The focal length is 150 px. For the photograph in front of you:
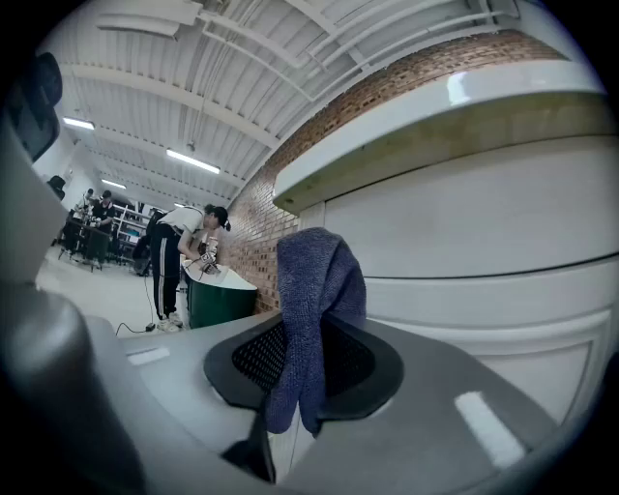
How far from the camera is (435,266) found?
3.07 inches

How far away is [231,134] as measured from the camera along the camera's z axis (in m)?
1.96

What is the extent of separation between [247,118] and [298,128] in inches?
34.26

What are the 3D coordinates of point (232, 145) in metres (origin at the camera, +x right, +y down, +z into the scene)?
(-1.404, -1.794, 2.190)

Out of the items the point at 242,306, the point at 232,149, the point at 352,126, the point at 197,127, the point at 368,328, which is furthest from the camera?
the point at 232,149

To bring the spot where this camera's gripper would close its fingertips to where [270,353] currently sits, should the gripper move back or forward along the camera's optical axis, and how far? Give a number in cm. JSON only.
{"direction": "back", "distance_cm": 3.7}

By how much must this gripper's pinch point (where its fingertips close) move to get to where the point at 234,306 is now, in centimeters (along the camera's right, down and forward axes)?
(-55.4, 42.2, 86.6)

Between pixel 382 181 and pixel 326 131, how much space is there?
4.422 ft

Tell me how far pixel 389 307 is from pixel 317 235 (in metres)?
0.07

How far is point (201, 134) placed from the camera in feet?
6.14

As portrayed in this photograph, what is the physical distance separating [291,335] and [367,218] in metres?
0.11

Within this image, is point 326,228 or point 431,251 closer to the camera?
point 431,251

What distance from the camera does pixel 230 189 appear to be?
344.2 cm

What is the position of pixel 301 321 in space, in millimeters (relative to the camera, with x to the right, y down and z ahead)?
(-5, 46, 80)

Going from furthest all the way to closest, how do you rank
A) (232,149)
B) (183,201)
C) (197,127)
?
(183,201) → (232,149) → (197,127)

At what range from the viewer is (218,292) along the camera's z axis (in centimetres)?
88.4

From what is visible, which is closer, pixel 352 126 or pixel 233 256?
pixel 352 126

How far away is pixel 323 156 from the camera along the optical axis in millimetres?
124

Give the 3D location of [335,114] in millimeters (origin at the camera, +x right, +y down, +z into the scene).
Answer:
(234, -1184, 1070)

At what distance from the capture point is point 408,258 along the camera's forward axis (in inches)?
3.66

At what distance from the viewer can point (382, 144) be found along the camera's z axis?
88 mm

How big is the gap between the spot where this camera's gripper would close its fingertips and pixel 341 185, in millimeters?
123

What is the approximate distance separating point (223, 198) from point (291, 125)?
10.033ft

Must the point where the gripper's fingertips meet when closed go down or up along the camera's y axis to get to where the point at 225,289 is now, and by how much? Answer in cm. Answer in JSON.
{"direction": "down", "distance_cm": 26.4}

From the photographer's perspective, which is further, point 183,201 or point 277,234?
point 183,201

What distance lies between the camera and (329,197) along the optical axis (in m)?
0.16

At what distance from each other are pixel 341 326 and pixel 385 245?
70 millimetres
